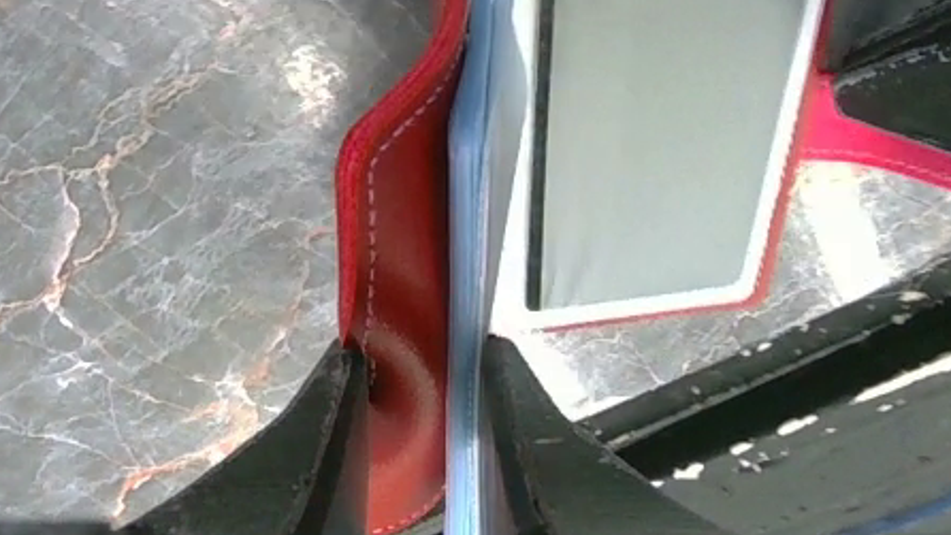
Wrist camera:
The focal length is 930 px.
1. Is the red cover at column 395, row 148 on the gripper's line, within 2 cm?
nope
2. Along the direction of approach, how far does the red cover lie ahead of the tips? (Unit: centimetres)
1.7 cm.
